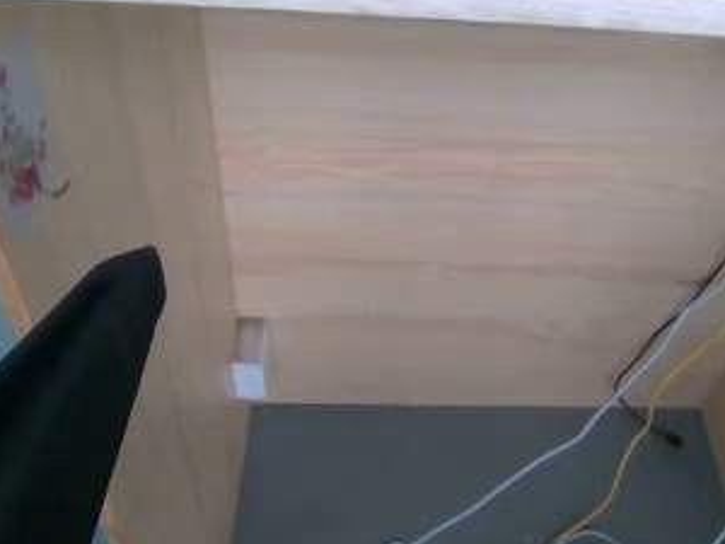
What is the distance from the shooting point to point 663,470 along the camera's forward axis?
1.216m

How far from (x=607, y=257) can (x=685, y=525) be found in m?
0.436

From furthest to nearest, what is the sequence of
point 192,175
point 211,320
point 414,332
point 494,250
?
1. point 414,332
2. point 494,250
3. point 211,320
4. point 192,175

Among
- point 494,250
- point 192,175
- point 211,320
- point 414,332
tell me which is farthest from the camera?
point 414,332

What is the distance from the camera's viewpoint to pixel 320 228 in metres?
1.024

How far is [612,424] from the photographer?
49.82 inches

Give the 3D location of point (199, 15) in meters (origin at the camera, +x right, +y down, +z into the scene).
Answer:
(-0.159, -0.252, 0.822)

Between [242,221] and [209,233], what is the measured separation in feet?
0.359

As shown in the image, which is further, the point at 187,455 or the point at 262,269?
the point at 262,269

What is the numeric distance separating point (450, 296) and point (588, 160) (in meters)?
0.276

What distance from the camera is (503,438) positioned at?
4.093ft

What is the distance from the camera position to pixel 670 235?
1035 millimetres

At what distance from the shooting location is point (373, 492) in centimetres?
118.6

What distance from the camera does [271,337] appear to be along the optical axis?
1170 millimetres

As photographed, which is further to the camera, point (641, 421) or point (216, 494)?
point (641, 421)

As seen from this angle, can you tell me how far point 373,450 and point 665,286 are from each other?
1.620 feet

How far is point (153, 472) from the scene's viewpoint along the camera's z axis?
2.233 ft

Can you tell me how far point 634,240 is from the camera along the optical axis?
3.408 ft

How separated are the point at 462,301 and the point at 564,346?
19.1cm

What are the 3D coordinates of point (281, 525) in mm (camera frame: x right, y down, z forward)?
(-113, 362, 1148)

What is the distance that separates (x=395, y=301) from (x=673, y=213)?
38.3cm

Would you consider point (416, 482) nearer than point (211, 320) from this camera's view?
No

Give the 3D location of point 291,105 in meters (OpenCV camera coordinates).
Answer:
(-0.076, -0.180, 0.897)
